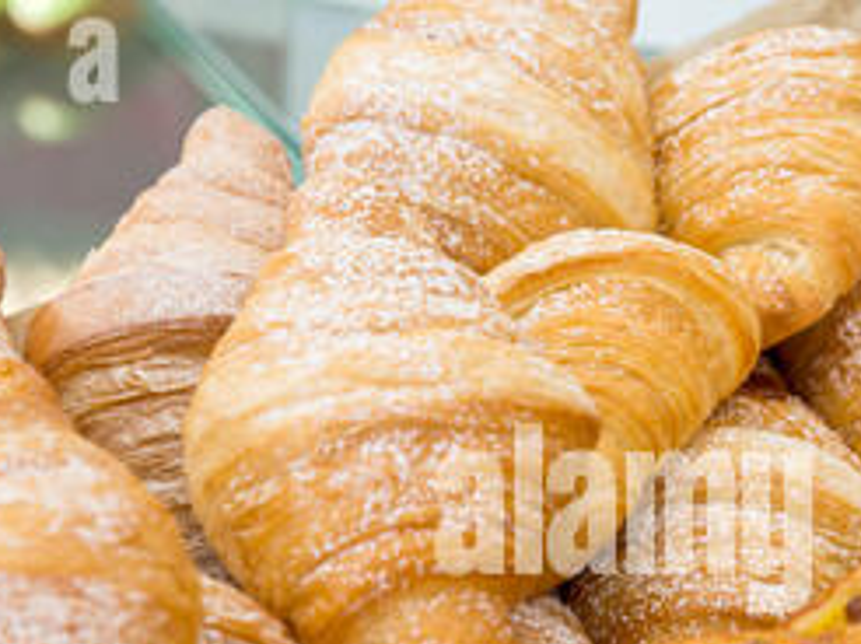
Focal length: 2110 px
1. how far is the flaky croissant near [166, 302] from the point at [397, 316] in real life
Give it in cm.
About 8.7 cm.
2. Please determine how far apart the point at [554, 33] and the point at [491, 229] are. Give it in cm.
About 6.6 cm.
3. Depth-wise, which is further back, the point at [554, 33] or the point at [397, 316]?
The point at [554, 33].
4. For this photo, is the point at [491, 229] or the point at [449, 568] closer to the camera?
The point at [449, 568].
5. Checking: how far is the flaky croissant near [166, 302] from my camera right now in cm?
About 54.4 cm.
